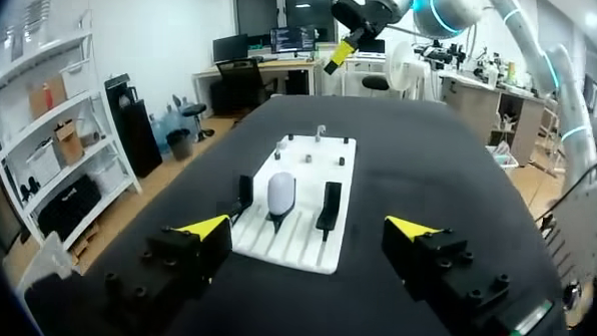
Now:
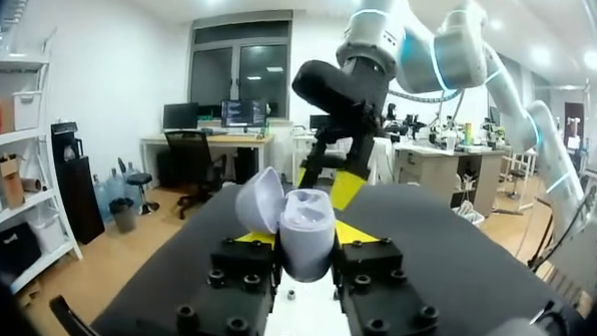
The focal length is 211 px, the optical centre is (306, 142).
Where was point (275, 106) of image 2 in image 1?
[324, 31]
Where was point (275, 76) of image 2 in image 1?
[323, 3]
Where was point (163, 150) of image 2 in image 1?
[216, 81]
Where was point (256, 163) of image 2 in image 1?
[307, 84]
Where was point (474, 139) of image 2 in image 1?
[517, 81]
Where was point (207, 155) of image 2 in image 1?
[259, 80]
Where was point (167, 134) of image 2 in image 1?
[219, 65]
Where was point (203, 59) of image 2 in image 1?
out of view
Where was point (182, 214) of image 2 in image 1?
hidden
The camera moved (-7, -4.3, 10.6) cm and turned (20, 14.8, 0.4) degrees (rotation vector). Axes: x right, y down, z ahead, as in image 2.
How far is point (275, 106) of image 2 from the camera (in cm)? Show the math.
Same point in image 1: (324, 31)
Lens distortion: too large to triangulate
Depth ~ 294.0 cm
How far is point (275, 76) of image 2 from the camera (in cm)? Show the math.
Same point in image 1: (323, 3)
Lens distortion: too large to triangulate
Depth ~ 288.9 cm
